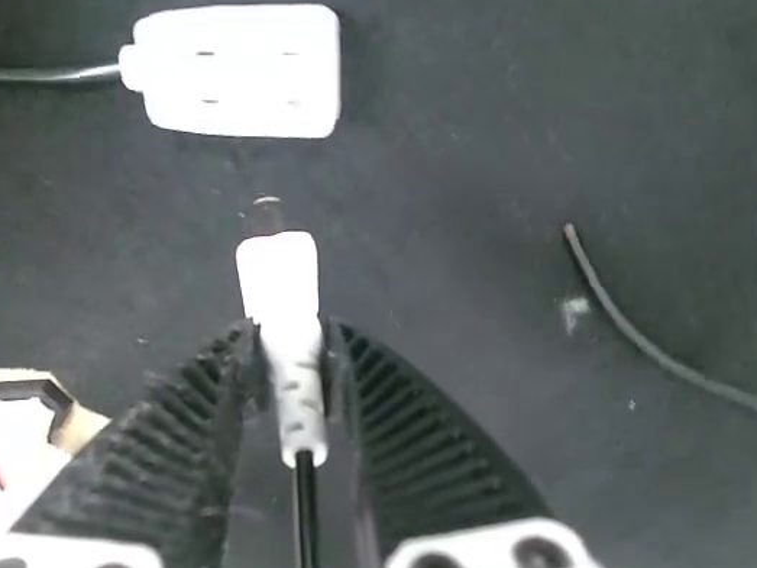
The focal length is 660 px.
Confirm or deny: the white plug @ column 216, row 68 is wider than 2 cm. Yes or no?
yes
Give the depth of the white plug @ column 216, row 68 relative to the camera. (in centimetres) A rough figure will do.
17 cm
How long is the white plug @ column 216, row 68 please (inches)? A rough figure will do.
2 in
